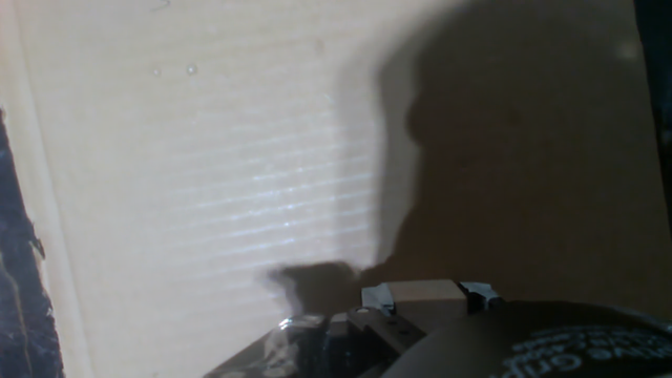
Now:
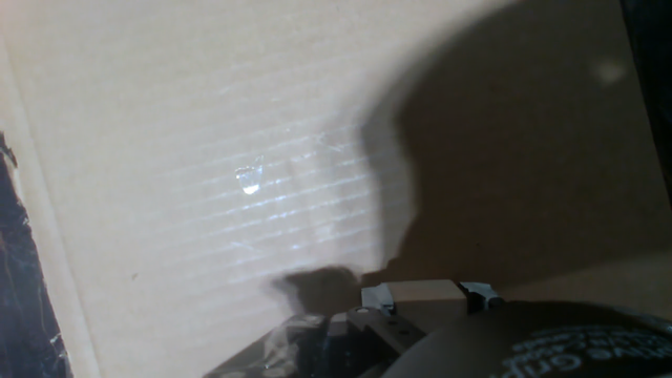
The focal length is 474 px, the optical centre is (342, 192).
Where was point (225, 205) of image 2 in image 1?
[249, 310]
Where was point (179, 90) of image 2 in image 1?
[213, 194]
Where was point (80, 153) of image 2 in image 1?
[109, 249]
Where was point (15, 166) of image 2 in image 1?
[42, 257]
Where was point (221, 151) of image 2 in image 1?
[249, 256]
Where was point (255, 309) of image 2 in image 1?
out of view
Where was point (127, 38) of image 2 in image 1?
[165, 138]
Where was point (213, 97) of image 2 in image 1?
[247, 202]
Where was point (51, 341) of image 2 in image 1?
out of view
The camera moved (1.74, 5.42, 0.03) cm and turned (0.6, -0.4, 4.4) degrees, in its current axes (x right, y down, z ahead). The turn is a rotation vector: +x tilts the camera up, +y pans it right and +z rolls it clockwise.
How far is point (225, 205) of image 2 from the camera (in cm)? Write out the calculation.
Match in image 1: (249, 310)
Lens distortion: small
Corrected for the turn = (249, 310) rotated by (-0.6, 0.4, -4.4) degrees = (262, 322)
Parallax in y = 322 - 205 = 117 px
Pixels from centre = 322 - 192 = 130 px
Depth = (focal length · move down - pixels from centre · move ahead) / parallax = (474 · 5.42 - 130 · 0.03) / 117 = (2569.08 - 3.9) / 117 = 2565.18 / 117 = 21.9 cm
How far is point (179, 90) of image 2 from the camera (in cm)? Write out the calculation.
Match in image 1: (213, 194)
Lens distortion: small
Corrected for the turn = (213, 194) rotated by (-0.6, 0.4, -4.4) degrees = (217, 209)
Parallax in y = 209 - 90 = 119 px
Pixels from centre = 209 - 192 = 17 px
Depth = (focal length · move down - pixels from centre · move ahead) / parallax = (474 · 5.42 - 17 · 0.03) / 119 = (2569.08 - 0.51) / 119 = 2568.57 / 119 = 21.6 cm
